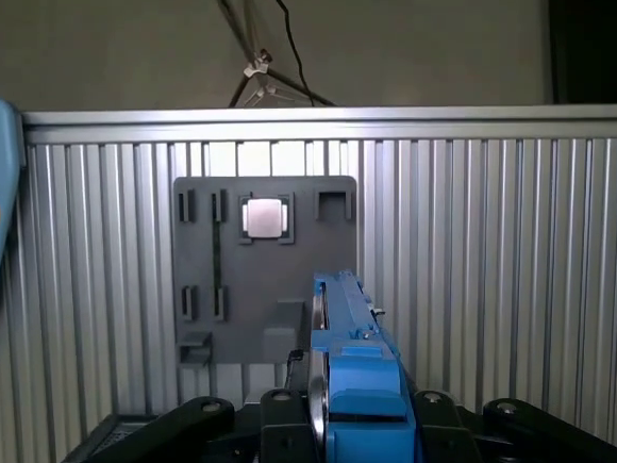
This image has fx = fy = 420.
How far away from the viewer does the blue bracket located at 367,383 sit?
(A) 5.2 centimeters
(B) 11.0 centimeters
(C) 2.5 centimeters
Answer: B
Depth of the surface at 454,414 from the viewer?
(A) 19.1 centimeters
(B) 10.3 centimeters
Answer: B
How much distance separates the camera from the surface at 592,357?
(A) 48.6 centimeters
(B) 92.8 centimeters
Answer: A
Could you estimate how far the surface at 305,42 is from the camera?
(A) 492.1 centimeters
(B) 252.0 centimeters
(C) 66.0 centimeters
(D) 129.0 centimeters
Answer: D
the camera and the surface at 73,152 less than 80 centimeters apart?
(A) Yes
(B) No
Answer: A
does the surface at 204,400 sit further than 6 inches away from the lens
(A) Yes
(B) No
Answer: B
